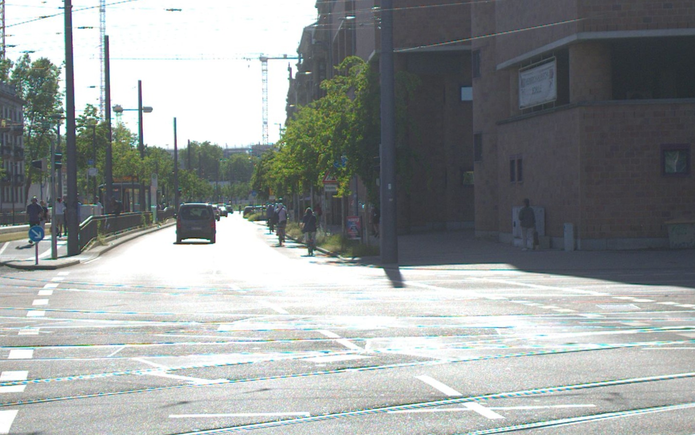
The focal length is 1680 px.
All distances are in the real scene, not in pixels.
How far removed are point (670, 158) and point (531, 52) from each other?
10432 mm

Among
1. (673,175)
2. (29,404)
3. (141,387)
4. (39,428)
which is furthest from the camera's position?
(673,175)

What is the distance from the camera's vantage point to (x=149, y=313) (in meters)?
24.3

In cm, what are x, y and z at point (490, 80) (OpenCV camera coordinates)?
(574, -546, 6719)

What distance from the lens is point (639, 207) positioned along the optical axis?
50710 millimetres

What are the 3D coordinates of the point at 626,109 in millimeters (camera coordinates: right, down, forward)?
(8423, -3233, 50731)

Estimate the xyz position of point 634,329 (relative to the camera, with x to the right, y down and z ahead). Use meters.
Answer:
(3.37, 1.31, 19.66)

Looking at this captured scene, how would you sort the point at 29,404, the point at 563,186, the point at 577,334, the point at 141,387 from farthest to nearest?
the point at 563,186, the point at 577,334, the point at 141,387, the point at 29,404

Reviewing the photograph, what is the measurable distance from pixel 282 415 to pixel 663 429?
9.64 feet

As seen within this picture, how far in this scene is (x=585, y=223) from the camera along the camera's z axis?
169 feet

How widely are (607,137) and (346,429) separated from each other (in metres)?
39.9

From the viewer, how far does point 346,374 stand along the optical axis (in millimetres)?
15602

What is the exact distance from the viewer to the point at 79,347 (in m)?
19.0

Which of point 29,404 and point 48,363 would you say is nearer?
point 29,404

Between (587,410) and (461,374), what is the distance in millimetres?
2781

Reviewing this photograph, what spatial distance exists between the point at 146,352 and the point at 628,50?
36.7 meters

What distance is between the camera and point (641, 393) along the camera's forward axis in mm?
13493

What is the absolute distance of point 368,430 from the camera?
11722mm

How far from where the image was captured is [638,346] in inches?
691

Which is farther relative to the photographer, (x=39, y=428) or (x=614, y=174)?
(x=614, y=174)

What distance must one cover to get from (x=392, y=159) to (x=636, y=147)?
27.7 feet

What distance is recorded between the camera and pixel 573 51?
55.9 metres

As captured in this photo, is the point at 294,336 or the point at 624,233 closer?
the point at 294,336
